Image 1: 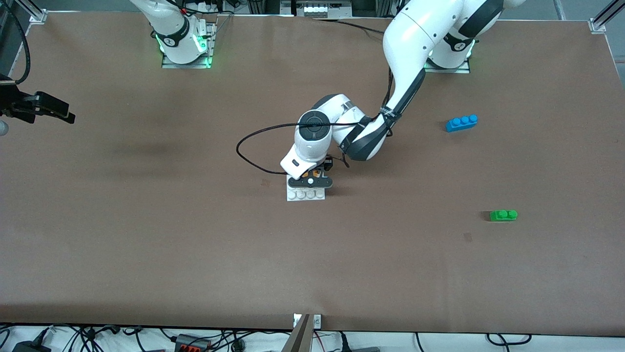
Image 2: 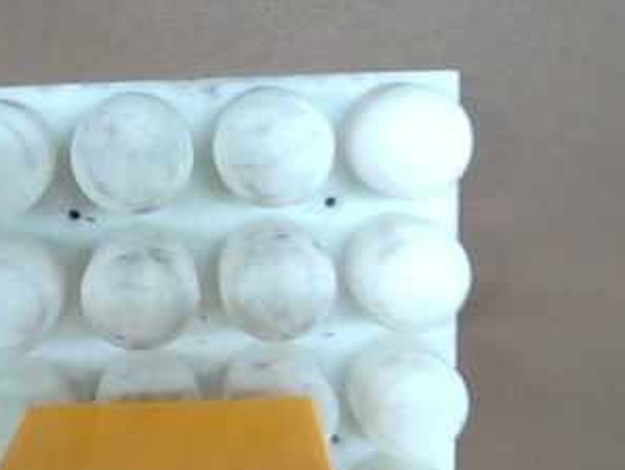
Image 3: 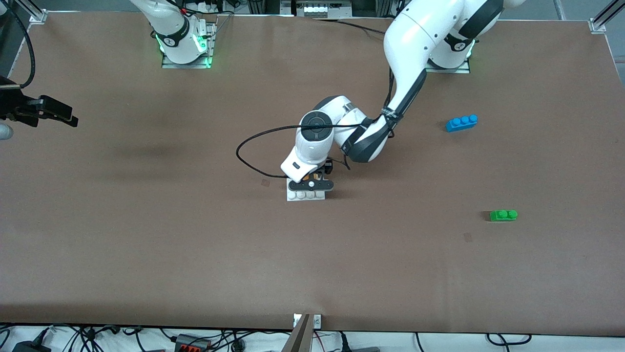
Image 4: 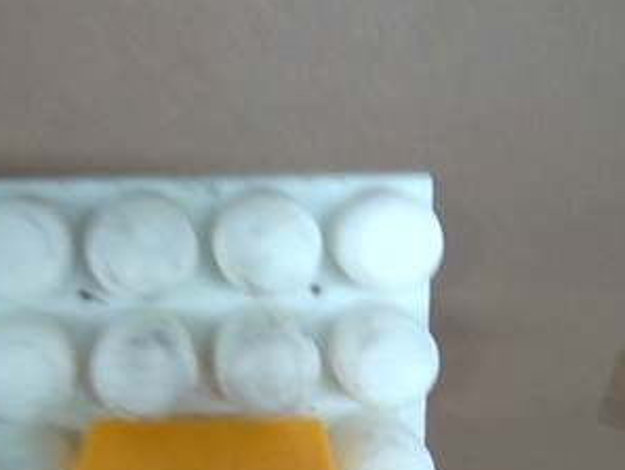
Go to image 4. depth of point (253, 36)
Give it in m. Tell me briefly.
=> Somewhere near 0.218 m.
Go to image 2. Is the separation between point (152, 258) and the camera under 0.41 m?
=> Yes
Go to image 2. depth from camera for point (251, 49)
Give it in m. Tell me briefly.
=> Close to 0.199 m.
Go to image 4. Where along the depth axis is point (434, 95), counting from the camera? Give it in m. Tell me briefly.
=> About 0.231 m from the camera.
